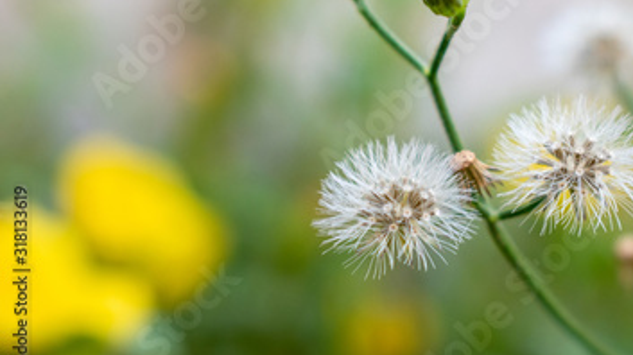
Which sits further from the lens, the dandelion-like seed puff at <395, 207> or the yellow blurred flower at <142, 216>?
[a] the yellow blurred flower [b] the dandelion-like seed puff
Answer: a
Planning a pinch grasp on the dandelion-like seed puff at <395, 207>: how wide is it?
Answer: 0.012 m
